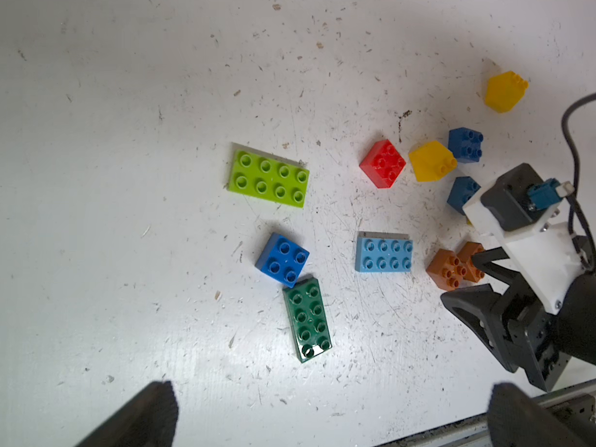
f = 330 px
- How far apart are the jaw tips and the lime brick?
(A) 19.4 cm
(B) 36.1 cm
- (A)
